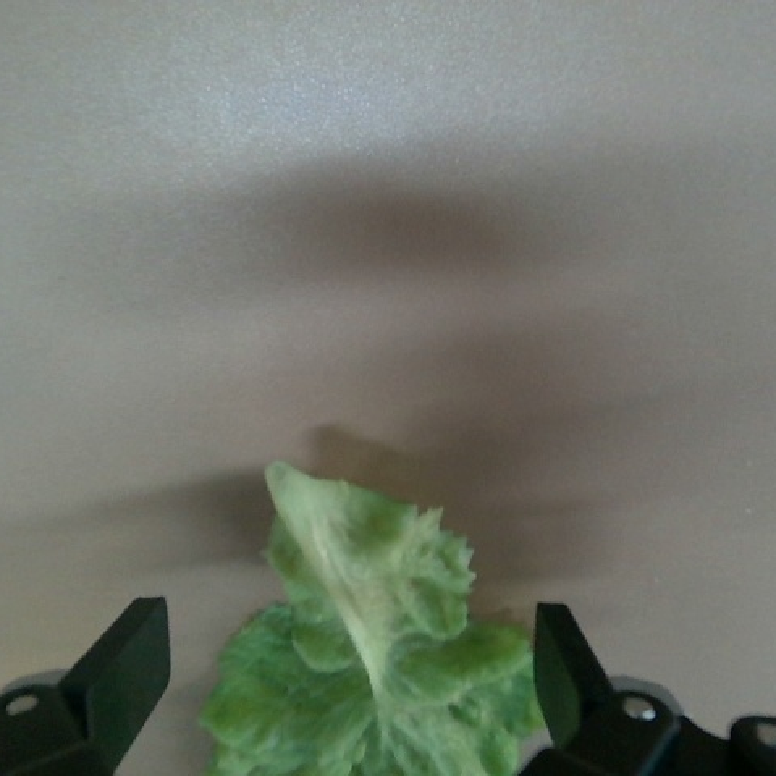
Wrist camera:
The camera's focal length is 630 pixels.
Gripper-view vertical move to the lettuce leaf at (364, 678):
Down.
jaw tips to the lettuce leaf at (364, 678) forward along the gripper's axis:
3.2 cm.
